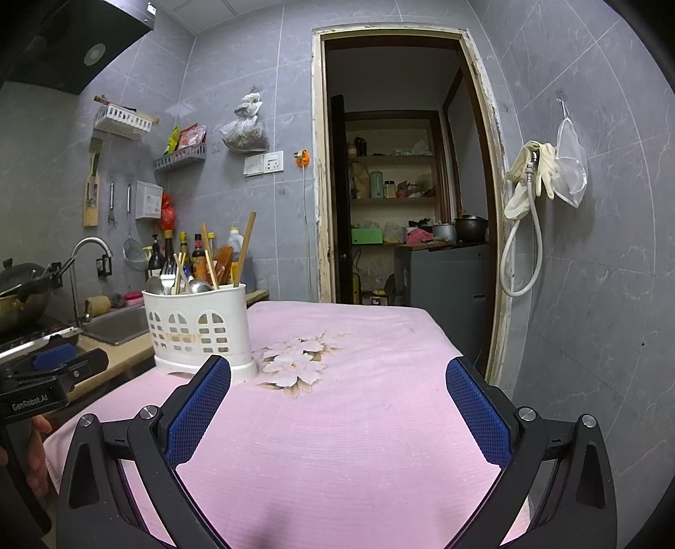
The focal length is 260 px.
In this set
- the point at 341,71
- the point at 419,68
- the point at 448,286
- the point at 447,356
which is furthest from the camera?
the point at 341,71

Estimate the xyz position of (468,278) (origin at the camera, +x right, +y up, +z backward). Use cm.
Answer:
(69.6, 2.2, -123.3)

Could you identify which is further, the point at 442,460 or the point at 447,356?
the point at 447,356

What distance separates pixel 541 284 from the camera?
2.411ft

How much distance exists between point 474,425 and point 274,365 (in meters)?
0.331

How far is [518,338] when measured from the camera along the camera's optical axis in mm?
852

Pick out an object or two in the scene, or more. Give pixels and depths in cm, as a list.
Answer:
- caddy [198, 332]: 30.6 cm
- doorway [404, 202]: 212.2 cm

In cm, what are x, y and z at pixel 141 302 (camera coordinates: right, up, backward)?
(-75.1, -7.7, -80.6)

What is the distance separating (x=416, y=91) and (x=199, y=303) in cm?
237.4

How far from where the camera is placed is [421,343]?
408mm

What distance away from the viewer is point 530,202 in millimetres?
645

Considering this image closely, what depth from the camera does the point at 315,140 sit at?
0.892m

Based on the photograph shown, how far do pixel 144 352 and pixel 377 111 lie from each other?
237.1 centimetres

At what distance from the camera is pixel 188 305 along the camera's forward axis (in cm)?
30.0

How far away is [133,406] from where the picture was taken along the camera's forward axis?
0.220 meters

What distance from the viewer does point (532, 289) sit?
2.630ft

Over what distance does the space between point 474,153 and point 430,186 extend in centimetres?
74.1

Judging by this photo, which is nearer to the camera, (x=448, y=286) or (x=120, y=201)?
(x=120, y=201)
